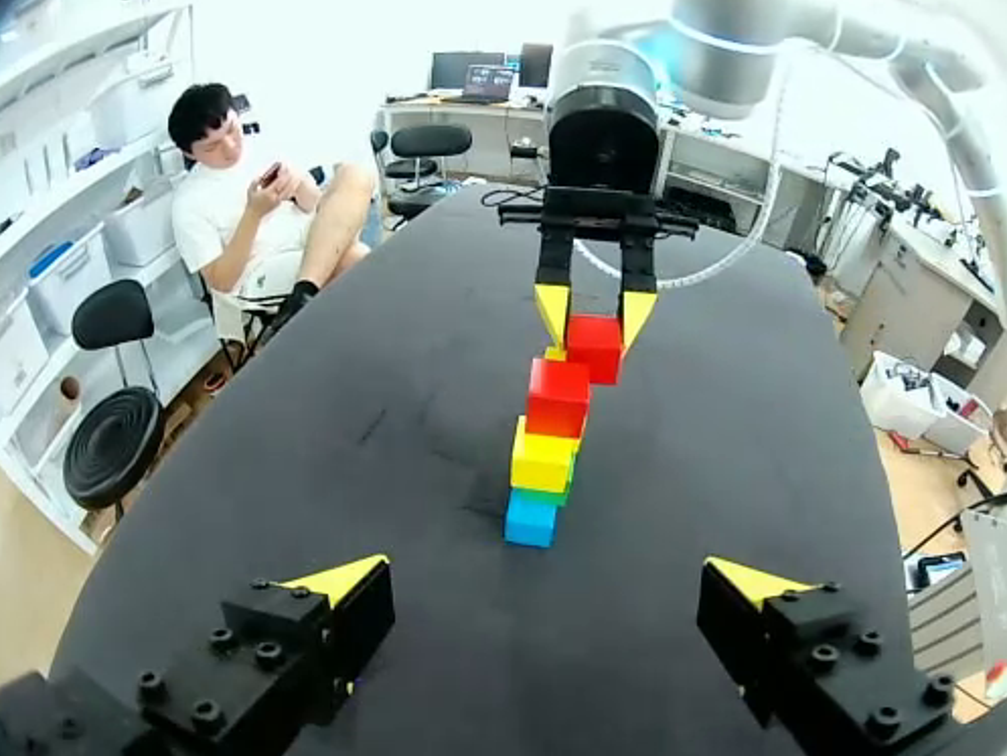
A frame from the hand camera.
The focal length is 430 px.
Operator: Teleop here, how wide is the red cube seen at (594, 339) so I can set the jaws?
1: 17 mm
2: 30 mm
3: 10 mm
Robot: 2
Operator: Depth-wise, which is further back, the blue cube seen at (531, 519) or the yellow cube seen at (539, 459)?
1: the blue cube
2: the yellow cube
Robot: 1
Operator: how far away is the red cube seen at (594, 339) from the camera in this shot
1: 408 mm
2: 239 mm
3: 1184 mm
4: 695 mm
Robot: 2
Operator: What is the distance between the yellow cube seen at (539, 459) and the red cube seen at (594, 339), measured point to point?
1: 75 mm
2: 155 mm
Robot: 1
